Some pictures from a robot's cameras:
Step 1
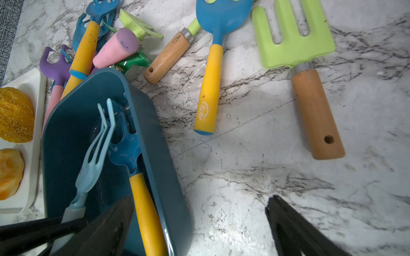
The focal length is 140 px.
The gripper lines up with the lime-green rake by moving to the right.
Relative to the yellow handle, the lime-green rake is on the right in the image.
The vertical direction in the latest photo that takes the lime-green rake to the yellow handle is down.
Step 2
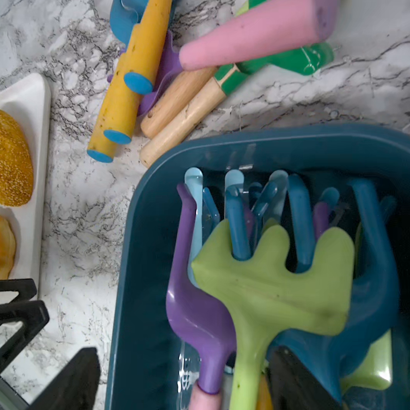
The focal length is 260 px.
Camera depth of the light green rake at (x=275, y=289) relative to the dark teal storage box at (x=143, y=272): closer.
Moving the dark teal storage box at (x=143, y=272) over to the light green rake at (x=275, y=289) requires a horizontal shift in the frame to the right.
